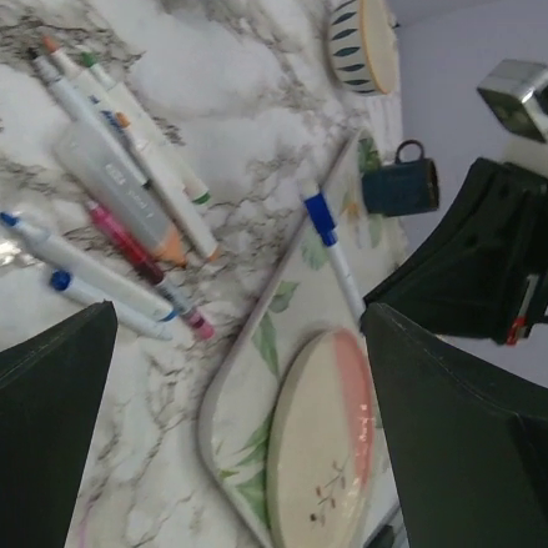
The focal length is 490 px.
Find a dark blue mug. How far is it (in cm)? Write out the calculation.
Pixel: (400, 189)
Endpoints: (395, 153), (404, 215)
Apparent size = √((404 - 395)² + (215 - 153)²) = 63 px
True size ≈ 7.6 cm
Distance = focal length × true size / apparent size = 490 × 7.6 / 63 = 59.1 cm
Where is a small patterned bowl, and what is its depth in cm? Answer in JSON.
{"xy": [363, 51], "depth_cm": 48.4}
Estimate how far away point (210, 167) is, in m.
0.333
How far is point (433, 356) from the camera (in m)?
0.100
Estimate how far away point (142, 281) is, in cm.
27.3
